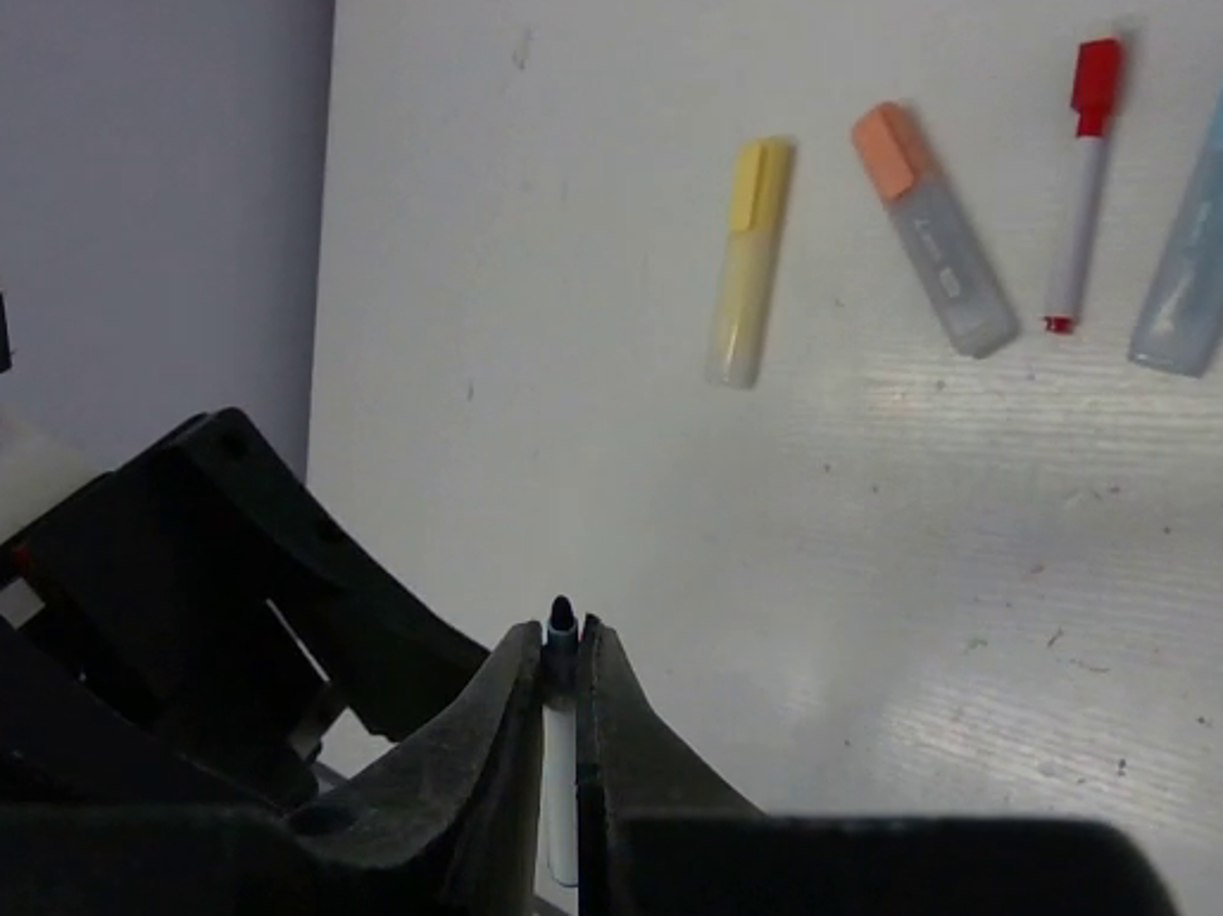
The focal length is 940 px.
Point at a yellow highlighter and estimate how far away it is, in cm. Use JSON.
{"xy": [760, 184], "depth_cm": 44.2}
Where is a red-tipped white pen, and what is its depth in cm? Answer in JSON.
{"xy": [1098, 65], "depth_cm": 33.8}
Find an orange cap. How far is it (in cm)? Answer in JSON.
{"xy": [888, 141], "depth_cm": 39.4}
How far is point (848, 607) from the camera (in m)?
0.428
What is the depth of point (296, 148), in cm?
79.1
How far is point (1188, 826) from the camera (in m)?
0.331
